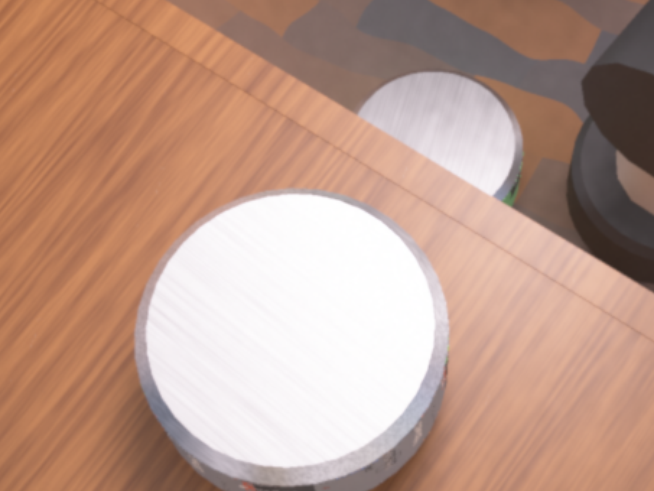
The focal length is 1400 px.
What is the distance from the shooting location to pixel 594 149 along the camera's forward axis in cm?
64.8

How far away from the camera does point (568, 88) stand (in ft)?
2.301

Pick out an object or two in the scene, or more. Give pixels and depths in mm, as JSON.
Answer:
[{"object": "can", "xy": [293, 347], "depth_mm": 370}]

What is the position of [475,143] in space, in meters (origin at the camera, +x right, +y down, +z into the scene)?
(0.069, -0.047, 0.654)

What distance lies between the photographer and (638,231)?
63.1cm

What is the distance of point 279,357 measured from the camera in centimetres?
36.9

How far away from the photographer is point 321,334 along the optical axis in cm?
37.1

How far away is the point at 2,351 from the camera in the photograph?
0.413m

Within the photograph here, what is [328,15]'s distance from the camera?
0.728 metres

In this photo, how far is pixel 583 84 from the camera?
22.04 inches
